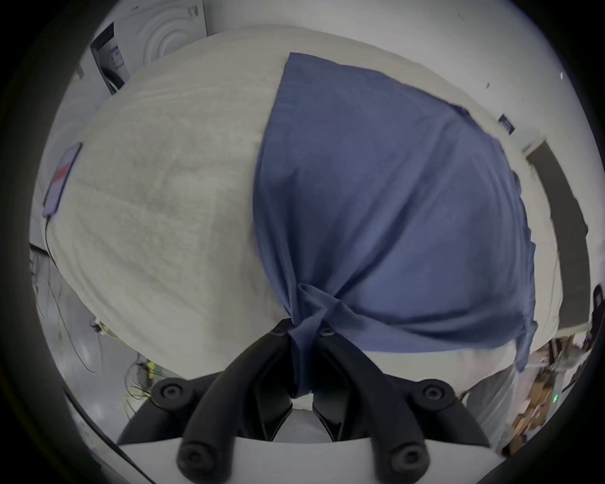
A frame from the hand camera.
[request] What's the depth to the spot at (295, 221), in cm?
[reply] Maybe 12.8 cm.
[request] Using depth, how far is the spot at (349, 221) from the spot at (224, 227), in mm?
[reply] Around 94 mm.
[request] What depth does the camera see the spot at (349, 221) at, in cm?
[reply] Depth: 13.3 cm.
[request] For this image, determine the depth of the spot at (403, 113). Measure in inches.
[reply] I'd estimate 7.4 in.
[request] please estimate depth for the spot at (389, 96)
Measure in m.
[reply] Approximately 0.198 m.
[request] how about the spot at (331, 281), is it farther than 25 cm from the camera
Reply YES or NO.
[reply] NO
